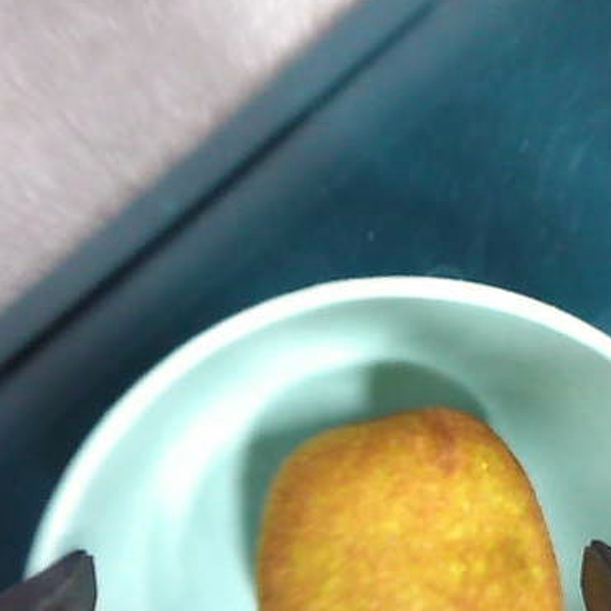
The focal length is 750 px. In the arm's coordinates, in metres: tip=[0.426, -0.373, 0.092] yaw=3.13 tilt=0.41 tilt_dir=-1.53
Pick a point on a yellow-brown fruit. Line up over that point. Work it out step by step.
Yellow-brown fruit: at (410, 592)
Spot straight below the gripper: (349, 558)
Gap right in the picture ≈ 0.010 m
Gap up in the picture ≈ -0.006 m
Picture right, in the arm's axes = (cos(yaw), sin(yaw)) = (cos(3.13), sin(3.13)) = (-1.000, 0.012)
Picture up, in the arm's axes = (-sin(yaw), cos(yaw)) = (-0.012, -1.000)
Move = gap right × picture right + gap up × picture up = 0.010 × (-1.000, 0.012) + (-0.006) × (-0.012, -1.000) = (-0.010, 0.006) m
Goal = tip + move = (0.426, -0.373) + (-0.010, 0.006) = (0.416, -0.367) m
Length of the move = √((-0.010)² + 0.006²) = 0.012 m
Lined up before moving (within 0.02 m)? 0.012 < 0.02, so yes
